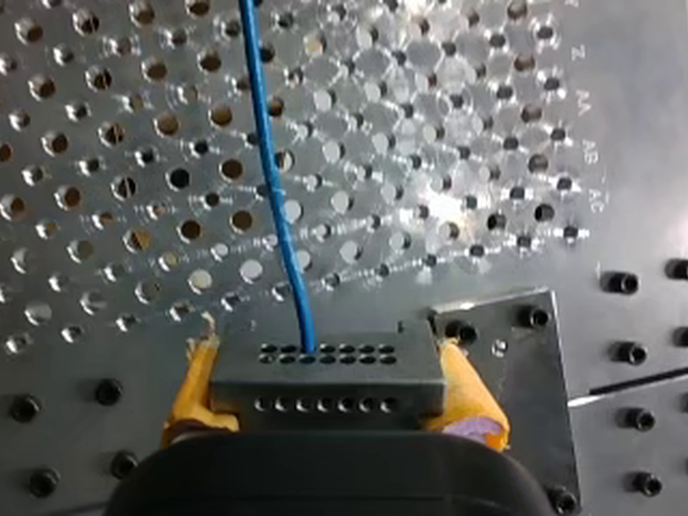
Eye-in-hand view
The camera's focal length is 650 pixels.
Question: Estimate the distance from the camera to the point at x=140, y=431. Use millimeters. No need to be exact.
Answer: 247 millimetres

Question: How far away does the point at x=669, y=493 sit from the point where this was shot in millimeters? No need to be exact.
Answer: 290 millimetres

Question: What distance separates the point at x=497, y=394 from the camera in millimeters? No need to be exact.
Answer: 266 millimetres

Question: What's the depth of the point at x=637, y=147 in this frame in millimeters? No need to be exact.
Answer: 272 millimetres

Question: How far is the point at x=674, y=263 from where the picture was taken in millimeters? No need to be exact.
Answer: 280 millimetres

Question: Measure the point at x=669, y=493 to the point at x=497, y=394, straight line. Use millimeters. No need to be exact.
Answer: 97 millimetres

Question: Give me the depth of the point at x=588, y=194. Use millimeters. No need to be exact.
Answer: 270 millimetres

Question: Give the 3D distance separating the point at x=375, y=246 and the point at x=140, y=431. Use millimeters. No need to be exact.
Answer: 116 millimetres

